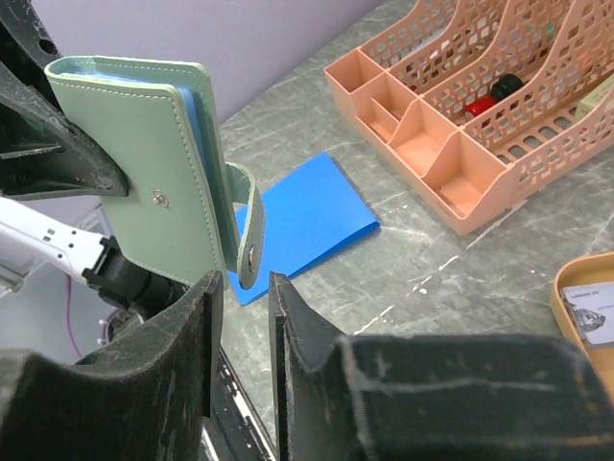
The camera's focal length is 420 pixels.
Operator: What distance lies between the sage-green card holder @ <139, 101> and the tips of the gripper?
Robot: 8 cm.
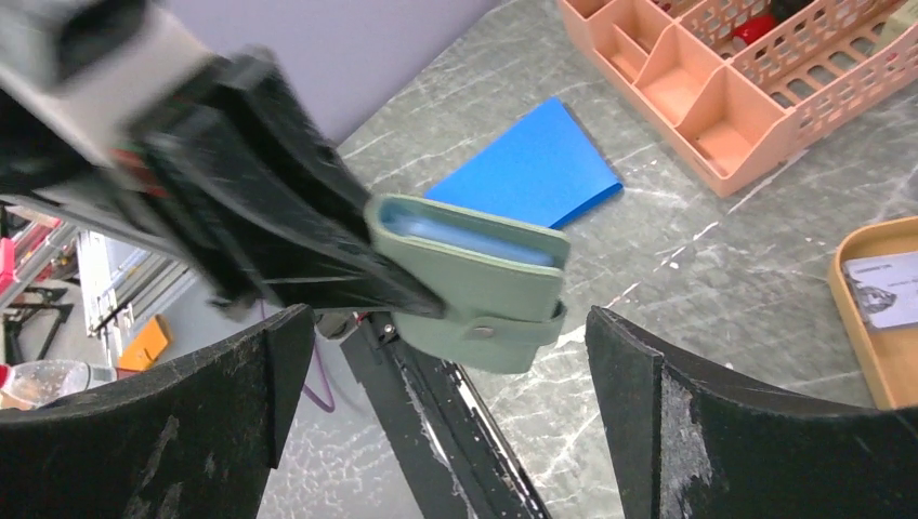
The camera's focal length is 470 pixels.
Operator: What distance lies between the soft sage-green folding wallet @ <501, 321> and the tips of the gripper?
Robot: 6 cm.
